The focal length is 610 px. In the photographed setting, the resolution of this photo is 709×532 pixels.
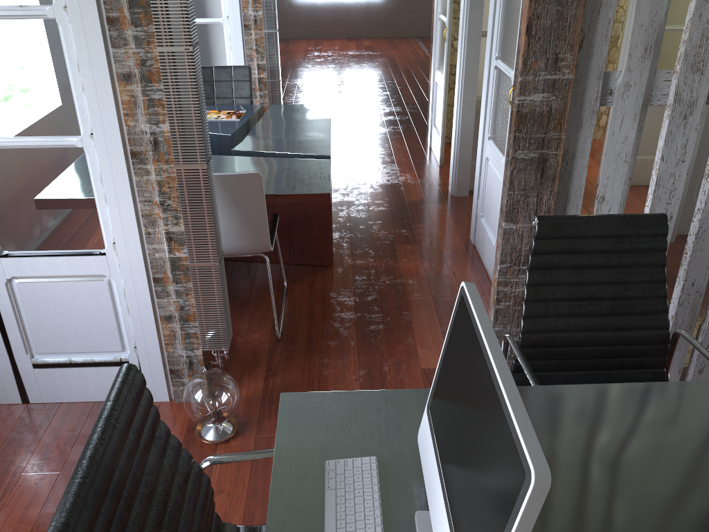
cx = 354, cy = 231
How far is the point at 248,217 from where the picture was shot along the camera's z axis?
2705 mm

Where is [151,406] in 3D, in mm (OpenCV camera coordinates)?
(-437, 376, 1322)

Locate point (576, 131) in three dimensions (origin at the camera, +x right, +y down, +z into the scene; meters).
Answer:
(0.76, -0.35, 2.11)

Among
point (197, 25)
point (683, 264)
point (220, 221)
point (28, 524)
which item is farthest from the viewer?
point (197, 25)

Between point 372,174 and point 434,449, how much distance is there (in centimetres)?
396

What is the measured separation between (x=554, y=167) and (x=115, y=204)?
5.16 feet

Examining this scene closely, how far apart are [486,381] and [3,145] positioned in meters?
1.92

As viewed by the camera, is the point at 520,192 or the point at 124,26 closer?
the point at 124,26

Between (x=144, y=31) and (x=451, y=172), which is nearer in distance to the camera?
(x=144, y=31)

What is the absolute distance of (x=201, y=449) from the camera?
241cm

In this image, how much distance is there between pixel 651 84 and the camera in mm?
2059

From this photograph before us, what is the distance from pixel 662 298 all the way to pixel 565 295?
0.32 metres

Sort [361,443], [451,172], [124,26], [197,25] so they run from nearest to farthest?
[361,443]
[124,26]
[451,172]
[197,25]

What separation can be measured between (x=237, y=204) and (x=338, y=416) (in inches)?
52.8

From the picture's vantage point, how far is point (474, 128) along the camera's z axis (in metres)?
4.53

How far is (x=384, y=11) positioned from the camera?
36.6 ft

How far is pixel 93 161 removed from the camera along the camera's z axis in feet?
7.13

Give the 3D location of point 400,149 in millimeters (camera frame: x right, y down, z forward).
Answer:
(423, -758, 5637)

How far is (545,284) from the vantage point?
6.40 feet

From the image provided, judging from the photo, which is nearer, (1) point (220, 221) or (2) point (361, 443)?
(2) point (361, 443)

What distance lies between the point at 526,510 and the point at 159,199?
1773 mm

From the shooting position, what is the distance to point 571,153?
2.14 metres

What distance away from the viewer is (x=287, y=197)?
3.03 metres
